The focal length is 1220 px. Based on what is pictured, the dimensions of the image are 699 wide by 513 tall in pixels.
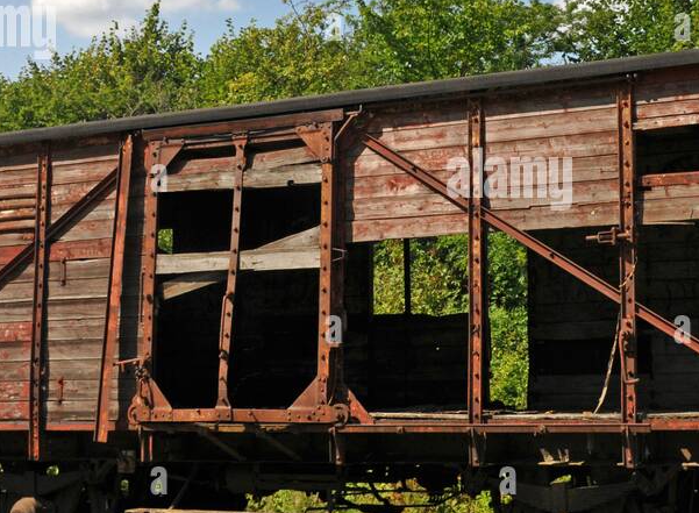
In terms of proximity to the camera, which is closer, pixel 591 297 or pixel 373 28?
pixel 591 297

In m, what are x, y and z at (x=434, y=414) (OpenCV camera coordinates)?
(0.70, 1.30, 10.06)

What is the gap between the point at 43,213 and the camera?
1230cm

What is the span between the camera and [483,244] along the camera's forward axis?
9.64 metres

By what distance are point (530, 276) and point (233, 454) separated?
375 centimetres

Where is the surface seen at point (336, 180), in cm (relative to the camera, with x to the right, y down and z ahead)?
(-10, -65, 1052)

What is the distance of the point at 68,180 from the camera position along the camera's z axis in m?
12.2

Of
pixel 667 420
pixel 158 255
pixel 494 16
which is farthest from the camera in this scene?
pixel 494 16

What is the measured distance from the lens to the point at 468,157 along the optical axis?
9.90 meters

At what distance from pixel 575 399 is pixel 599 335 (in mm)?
733

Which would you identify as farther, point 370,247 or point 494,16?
point 494,16

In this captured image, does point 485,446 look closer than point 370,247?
Yes

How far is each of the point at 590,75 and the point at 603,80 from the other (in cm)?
11

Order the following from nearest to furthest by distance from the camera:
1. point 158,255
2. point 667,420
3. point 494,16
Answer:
point 667,420
point 158,255
point 494,16

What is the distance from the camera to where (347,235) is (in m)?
10.5

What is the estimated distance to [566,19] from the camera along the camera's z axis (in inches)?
1436

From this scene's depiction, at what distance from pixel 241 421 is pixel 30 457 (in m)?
2.54

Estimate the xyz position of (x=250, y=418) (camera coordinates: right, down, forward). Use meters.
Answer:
(-0.84, 1.39, 10.72)

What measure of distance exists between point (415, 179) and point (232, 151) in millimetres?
1987

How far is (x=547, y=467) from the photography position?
9.86 meters

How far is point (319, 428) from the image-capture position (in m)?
10.4

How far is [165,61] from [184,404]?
130 ft

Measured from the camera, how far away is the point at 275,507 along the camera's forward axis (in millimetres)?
15746
